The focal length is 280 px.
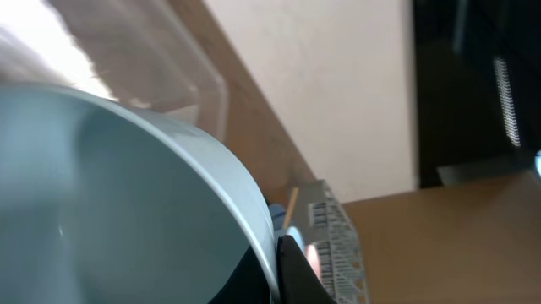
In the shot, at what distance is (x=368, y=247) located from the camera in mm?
1078

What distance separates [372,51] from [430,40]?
5.14 inches

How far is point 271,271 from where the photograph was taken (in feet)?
0.22

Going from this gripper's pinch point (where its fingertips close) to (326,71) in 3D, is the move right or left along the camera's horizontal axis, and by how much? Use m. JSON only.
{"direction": "right", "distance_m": 0.128}

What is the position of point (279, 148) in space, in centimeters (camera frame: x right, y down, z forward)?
(1.8, -1.2, 74.2)

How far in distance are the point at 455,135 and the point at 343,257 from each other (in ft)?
1.73

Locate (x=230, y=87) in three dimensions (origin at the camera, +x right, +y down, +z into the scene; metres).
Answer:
(-0.085, -0.131, 0.552)

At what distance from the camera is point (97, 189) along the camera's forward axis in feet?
0.33

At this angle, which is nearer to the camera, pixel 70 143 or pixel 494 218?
pixel 70 143

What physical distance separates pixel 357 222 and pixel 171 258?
3.779 ft

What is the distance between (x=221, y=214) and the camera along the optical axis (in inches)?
4.06

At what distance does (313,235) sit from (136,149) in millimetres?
590

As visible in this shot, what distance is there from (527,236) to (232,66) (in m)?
1.05

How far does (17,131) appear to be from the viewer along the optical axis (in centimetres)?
8.3

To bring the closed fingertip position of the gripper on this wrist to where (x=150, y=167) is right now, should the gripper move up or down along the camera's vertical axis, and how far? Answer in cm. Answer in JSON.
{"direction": "up", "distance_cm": 2.8}

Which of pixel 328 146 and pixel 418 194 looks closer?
pixel 328 146

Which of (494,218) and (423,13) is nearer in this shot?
(423,13)

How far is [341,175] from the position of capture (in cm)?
103.2

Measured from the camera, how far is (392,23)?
0.56 meters

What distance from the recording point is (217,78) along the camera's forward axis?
0.969 feet

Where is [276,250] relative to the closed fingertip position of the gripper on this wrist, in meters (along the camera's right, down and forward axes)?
(0.002, -0.003, -0.010)

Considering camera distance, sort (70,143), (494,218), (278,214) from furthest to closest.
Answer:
(494,218)
(278,214)
(70,143)

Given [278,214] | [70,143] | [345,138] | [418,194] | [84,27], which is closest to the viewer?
[70,143]

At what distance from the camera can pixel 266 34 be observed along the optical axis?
56.6 centimetres

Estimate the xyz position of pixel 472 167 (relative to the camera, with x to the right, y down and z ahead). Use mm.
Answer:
(766, 57, 1041)

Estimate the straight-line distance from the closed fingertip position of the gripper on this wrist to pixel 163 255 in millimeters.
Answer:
42

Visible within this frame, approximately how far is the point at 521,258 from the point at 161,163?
1.15 meters
